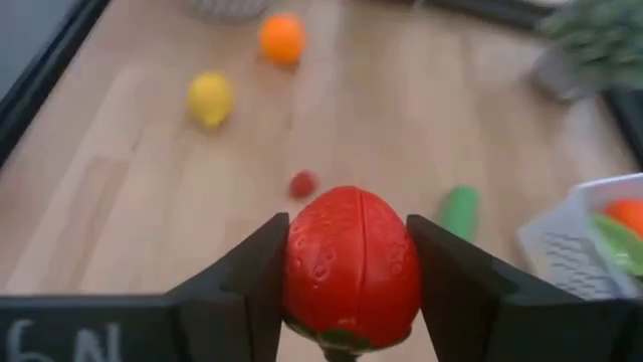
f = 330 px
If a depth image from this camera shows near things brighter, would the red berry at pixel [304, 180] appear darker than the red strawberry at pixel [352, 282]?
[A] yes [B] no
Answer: A
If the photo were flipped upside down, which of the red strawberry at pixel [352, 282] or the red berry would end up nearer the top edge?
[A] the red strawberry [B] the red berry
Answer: A
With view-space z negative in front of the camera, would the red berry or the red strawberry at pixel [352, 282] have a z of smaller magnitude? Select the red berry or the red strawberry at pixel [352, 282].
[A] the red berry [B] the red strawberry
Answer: B
